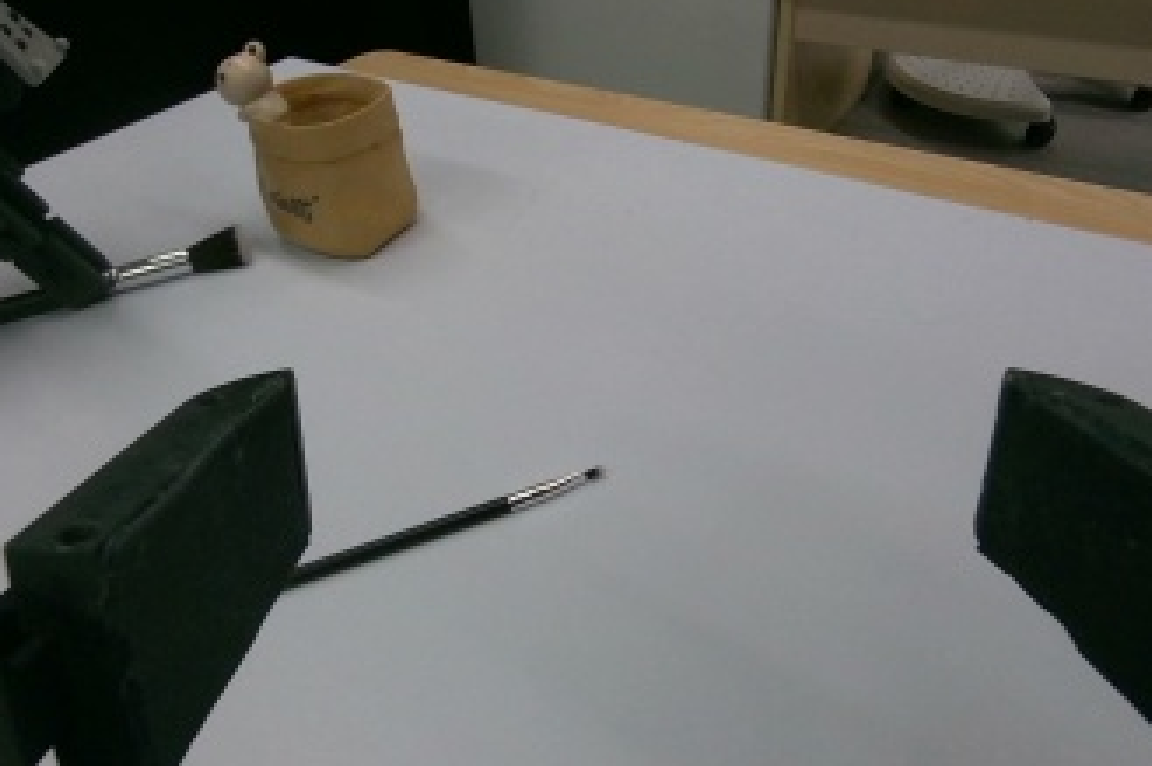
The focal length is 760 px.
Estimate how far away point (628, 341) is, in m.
0.340
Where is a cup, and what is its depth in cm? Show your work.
Position in the image: (341, 197)
Edges: (262, 185), (401, 150)
Apparent size = √((401 − 262)² + (185 − 150)²) = 143 px
Actual size ≈ 7.4 cm
Distance from the camera = focal length × actual size ÷ apparent size = 760 × 7.4 ÷ 143 = 39.3 cm
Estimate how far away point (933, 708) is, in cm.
20.7
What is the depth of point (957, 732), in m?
0.202
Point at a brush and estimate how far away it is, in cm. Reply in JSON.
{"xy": [215, 257], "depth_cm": 40.8}
